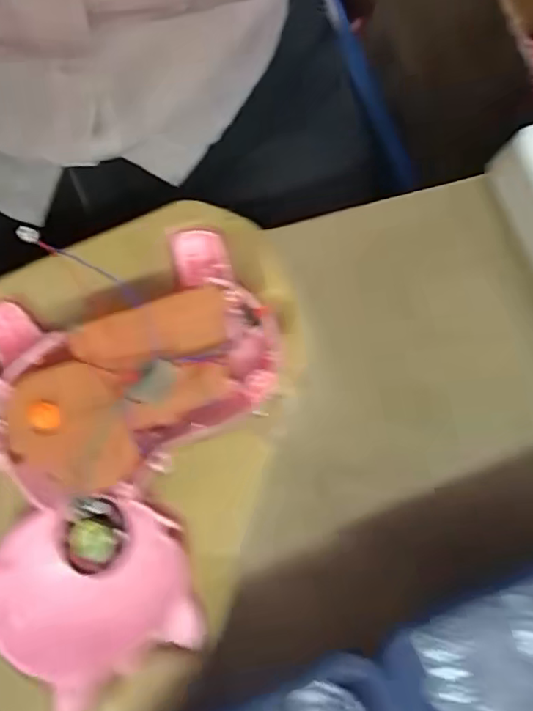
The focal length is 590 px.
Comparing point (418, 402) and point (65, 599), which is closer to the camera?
point (65, 599)

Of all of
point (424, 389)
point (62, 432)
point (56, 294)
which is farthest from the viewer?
point (424, 389)

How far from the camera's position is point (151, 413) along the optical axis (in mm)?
223

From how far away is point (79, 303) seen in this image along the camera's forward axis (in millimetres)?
257

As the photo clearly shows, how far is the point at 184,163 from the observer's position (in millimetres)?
332

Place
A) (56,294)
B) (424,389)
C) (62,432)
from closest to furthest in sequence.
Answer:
(62,432) < (56,294) < (424,389)

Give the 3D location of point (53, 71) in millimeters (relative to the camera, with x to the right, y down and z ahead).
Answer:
(-99, -131, 244)

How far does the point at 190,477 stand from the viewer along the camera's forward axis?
238 mm

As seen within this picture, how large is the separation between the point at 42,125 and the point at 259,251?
0.391 feet

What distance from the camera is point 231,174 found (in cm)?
36.3

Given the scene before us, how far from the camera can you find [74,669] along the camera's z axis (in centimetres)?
23.3

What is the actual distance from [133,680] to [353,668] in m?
0.080

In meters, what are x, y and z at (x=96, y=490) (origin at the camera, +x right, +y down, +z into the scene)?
(-0.065, 0.048, 0.226)

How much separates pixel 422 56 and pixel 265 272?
437mm

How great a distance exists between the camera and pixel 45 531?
0.235 meters

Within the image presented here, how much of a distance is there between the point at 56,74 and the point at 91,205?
0.310ft

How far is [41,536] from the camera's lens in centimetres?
23.5

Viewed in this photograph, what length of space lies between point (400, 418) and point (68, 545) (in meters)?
0.161

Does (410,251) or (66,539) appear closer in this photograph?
(66,539)

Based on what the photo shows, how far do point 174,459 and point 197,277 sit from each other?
0.274 feet

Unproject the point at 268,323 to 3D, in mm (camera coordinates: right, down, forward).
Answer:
(0, -15, 247)

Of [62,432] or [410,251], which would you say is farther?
[410,251]

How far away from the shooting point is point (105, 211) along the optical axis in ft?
1.114
